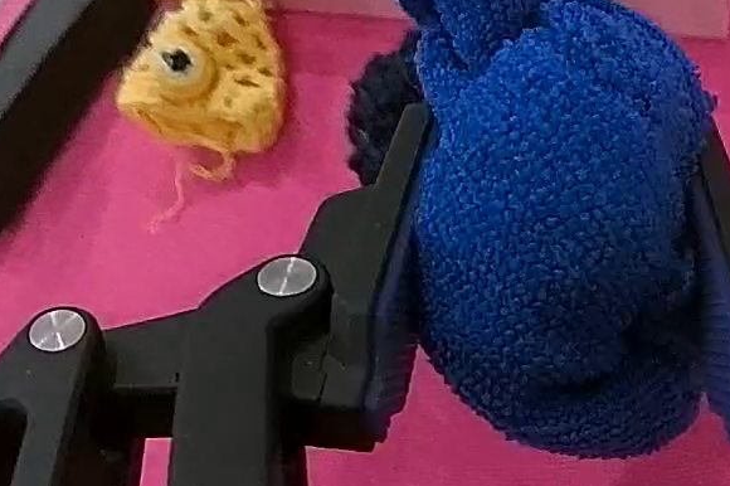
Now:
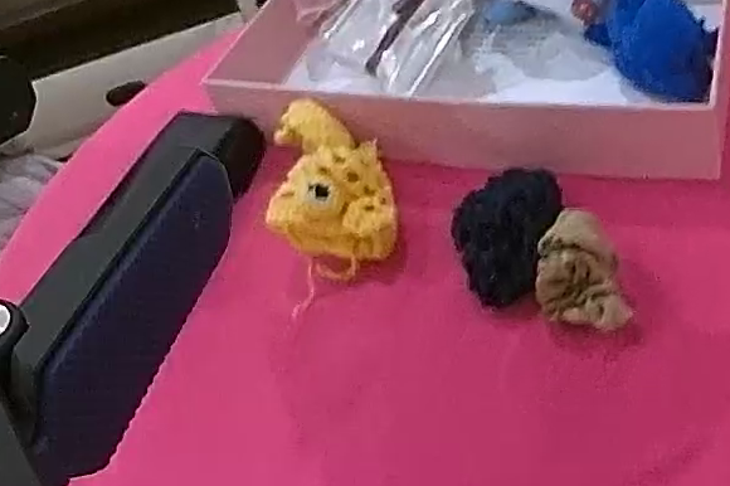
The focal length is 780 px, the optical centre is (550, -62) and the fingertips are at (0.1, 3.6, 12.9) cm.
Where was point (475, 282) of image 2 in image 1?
[363, 187]
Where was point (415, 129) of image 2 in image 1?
out of view
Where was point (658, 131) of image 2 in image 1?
out of view
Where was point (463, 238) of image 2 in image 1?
[355, 127]
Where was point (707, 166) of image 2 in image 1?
[709, 18]
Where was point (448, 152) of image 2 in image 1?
out of view
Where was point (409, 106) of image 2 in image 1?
out of view
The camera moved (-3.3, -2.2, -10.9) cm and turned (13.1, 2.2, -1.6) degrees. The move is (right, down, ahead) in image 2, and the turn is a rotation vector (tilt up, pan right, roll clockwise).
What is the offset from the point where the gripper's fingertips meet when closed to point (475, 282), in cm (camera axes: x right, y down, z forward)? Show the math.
Match in image 1: (363, 187)
Lens distortion: large, but it has little effect on this depth
Corrected for the turn = (363, 187) rotated by (-13.1, -2.2, 1.6) degrees = (298, 401)
Disparity in x = 298 − 475 = -177 px
Pixels from centre = 298 − 550 = -252 px
Depth = (focal length × move right − pixels from centre × move ahead) / disparity = (780 × (-3.3) − (-252) × (-10.9)) / (-177) = (-2574 − 2746.8) / (-177) = -5320.8 / (-177) = 30.1 cm
Right of the camera ≈ -3.2 cm
Down from the camera ≈ 14.3 cm
From the fingertips = (right, down, depth) − fingertips = (-3.2, 14.3, 30.1) − (0.1, 3.6, 12.9) = (-3.3, 10.7, 17.2) cm
Would the fingertips close on that exact spot? no
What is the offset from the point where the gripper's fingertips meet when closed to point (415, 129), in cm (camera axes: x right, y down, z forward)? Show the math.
Match in image 1: out of view, so can't triangulate
Depth ≈ 37.1 cm
Right of the camera ≈ -6.6 cm
Down from the camera ≈ 9.4 cm
From the fingertips = (right, down, depth) − fingertips = (-6.6, 9.4, 37.1) − (0.1, 3.6, 12.9) = (-6.7, 5.8, 24.2) cm
Would the fingertips close on that exact spot? no
